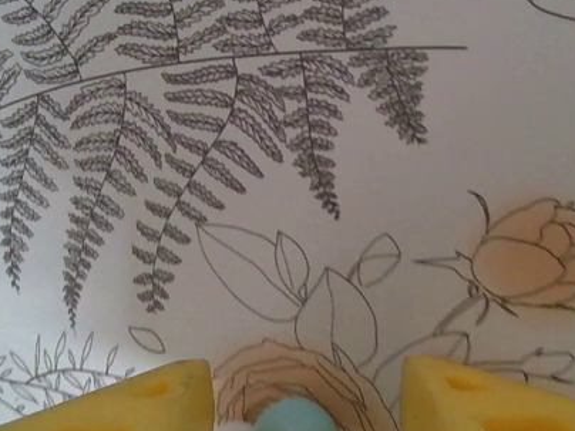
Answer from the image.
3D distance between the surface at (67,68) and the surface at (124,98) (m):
0.016
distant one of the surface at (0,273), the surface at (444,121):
surface at (0,273)
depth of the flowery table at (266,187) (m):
0.102
